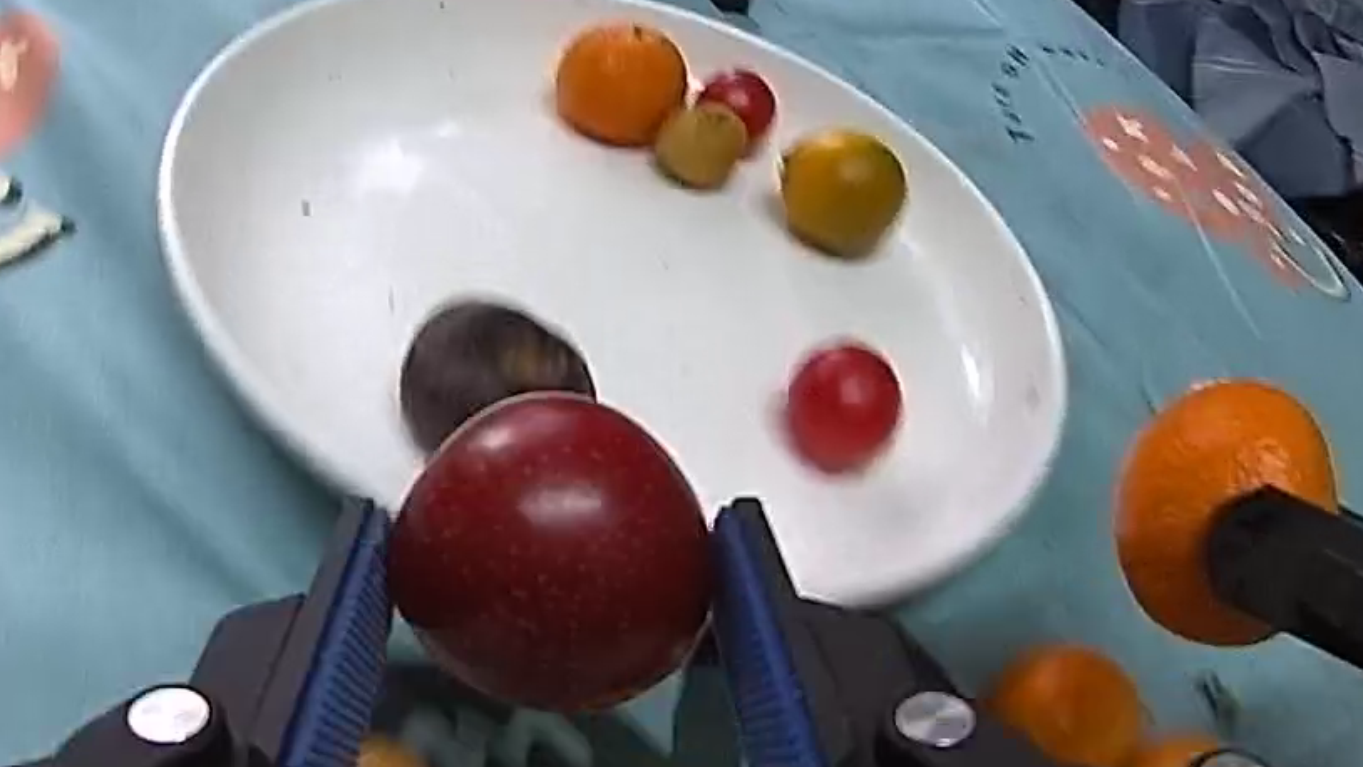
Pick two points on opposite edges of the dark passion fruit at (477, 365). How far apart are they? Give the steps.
True size ≈ 4.0 cm
Opposite edges: (399, 394), (562, 334)
Size in the image = √((562 - 399)² + (394 - 334)²) = 174 px
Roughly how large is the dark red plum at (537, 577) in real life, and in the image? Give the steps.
True size ≈ 3.5 cm
Opposite edges: (448, 667), (665, 450)
Size in the image = √((665 - 448)² + (667 - 450)²) = 307 px
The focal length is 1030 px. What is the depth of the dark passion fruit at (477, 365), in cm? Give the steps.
Distance = focal length × true size / size in the image = 1030 × 4.0 / 174 = 23.7 cm
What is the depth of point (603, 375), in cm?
26.7
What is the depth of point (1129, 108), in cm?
48.8
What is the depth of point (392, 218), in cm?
29.5
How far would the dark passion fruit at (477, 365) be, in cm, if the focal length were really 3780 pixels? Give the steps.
Distance = focal length × true size / size in the image = 3780 × 4.0 / 174 = 86.9 cm
